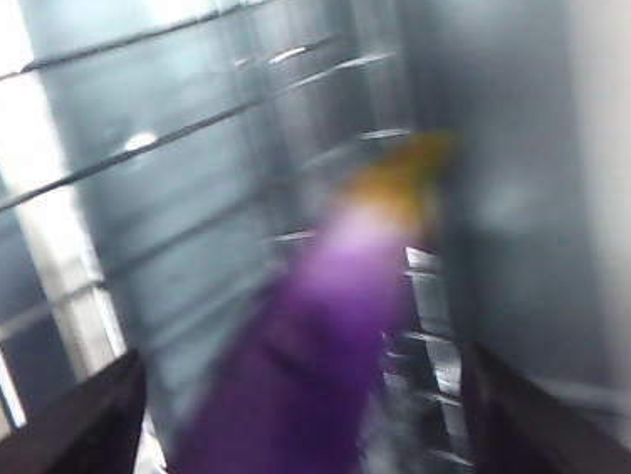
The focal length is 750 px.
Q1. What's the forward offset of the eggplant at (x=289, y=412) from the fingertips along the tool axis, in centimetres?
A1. about 3 cm

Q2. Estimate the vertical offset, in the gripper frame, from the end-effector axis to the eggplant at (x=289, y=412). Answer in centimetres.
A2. down 3 cm

